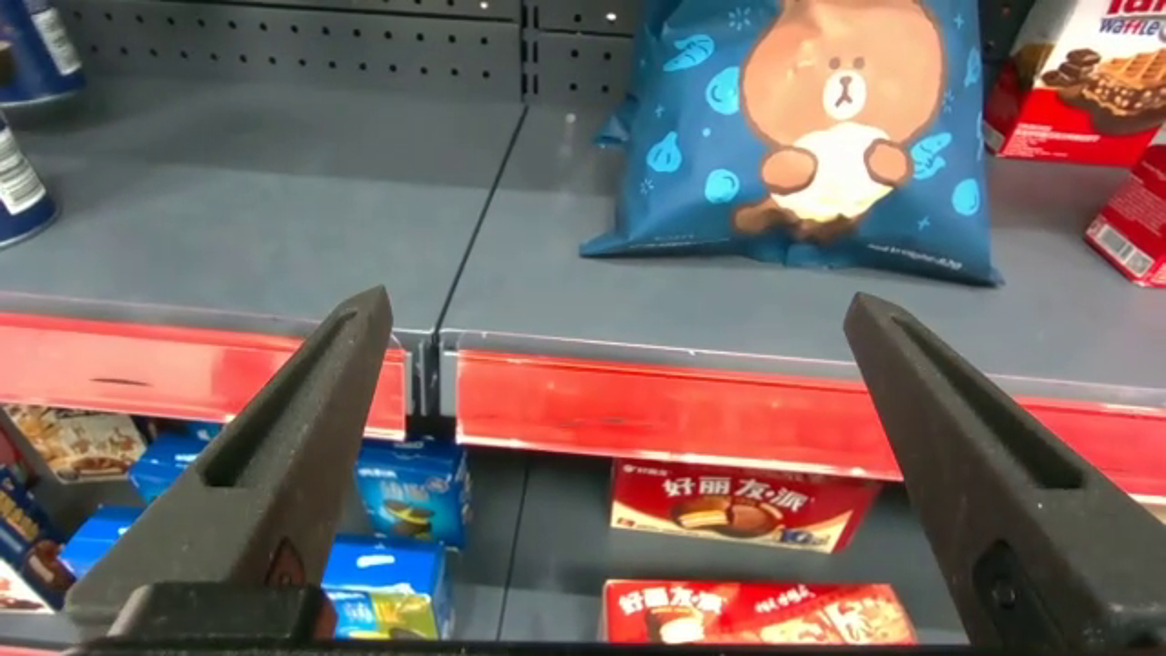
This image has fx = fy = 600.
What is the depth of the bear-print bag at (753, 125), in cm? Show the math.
Physical size ≈ 16.6 cm
Endpoints: (630, 116), (980, 143)
Size in pixels = √((980 - 630)² + (143 - 116)²) = 351 px
Distance from the camera = focal length × physical size / size in pixels = 600 × 16.6 / 351 = 28.4 cm
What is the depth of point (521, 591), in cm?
61.0
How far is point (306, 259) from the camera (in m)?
0.299
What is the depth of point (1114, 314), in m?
0.298
